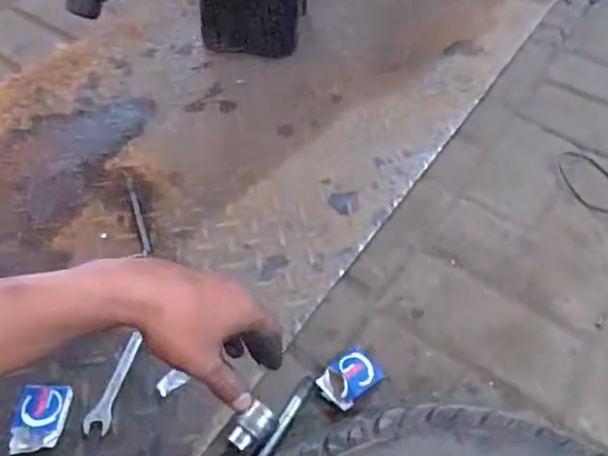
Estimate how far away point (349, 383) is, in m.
0.526
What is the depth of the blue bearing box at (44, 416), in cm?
49.8
